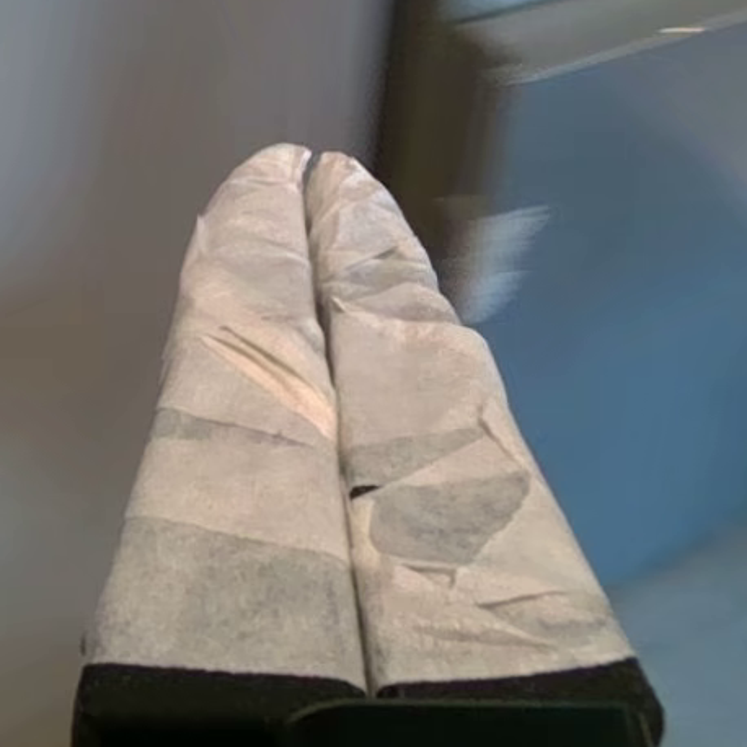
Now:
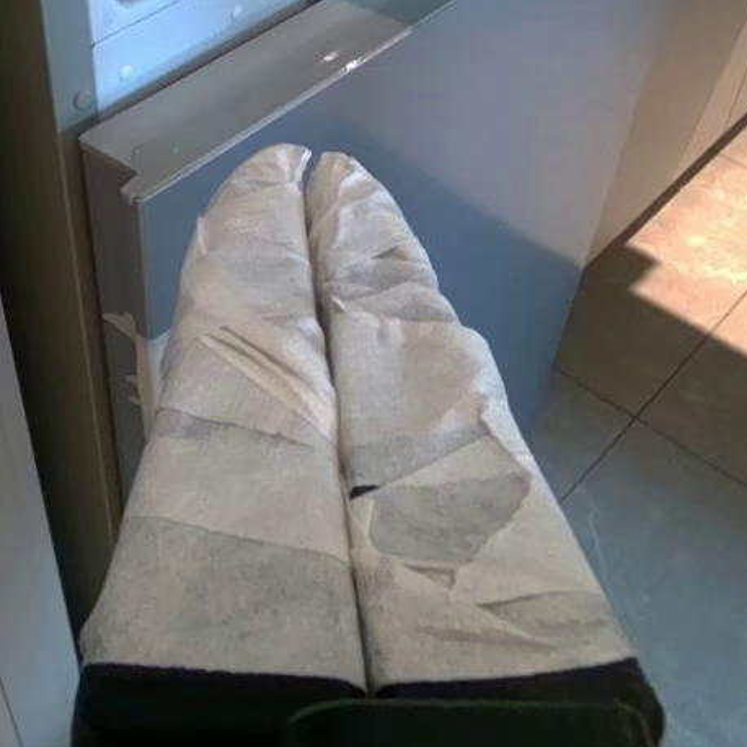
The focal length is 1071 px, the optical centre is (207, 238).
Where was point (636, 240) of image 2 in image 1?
out of view
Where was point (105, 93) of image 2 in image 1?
out of view
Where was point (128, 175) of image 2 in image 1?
[490, 66]
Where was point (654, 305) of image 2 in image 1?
out of view
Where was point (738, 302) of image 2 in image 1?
out of view
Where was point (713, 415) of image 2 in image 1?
out of view
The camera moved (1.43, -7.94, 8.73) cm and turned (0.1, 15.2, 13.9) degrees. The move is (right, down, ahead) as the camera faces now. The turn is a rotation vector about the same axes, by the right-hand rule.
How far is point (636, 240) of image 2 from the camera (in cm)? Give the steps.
Same point in image 1: out of view, so can't triangulate
Depth by eye ≈ 161.5 cm
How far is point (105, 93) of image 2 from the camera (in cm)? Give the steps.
Same point in image 1: out of view, so can't triangulate
Depth by eye ≈ 53.6 cm
